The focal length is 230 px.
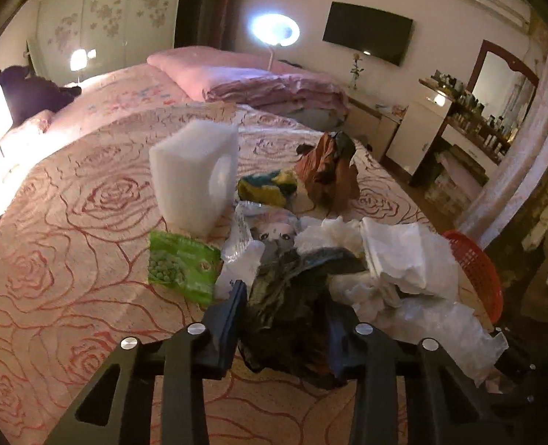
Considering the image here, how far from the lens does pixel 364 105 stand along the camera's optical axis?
1539 mm

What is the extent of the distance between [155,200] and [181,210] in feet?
0.205

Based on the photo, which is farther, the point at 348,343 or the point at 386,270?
the point at 386,270

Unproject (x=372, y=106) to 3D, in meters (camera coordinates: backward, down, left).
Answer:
(-1.541, -0.945, -0.788)

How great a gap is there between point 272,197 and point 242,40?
3.849 m

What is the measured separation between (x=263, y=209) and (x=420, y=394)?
16.3 centimetres

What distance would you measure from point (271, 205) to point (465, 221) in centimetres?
110.8

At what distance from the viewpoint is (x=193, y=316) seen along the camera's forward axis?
140mm

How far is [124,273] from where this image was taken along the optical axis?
0.147 meters

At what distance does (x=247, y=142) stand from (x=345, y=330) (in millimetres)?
290

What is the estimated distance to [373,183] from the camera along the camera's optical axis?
0.998 ft

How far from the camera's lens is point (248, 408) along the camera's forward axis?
10.5 cm

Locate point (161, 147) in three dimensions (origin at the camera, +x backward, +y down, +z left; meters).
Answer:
(-0.135, -0.052, 0.076)

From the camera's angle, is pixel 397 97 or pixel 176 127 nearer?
pixel 176 127

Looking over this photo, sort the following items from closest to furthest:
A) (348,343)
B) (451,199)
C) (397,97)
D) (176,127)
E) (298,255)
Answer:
(348,343) < (298,255) < (176,127) < (451,199) < (397,97)

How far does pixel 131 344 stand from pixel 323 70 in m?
2.724

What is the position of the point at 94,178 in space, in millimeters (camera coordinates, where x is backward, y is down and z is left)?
(-207, -55, 217)

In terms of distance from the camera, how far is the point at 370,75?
67.24 inches

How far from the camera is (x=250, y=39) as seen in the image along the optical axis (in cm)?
260.0

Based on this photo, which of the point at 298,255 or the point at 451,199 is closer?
the point at 298,255

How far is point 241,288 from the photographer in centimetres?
10.4

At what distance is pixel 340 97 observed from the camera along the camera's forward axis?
1.077 metres

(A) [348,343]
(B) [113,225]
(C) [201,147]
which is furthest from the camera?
(B) [113,225]
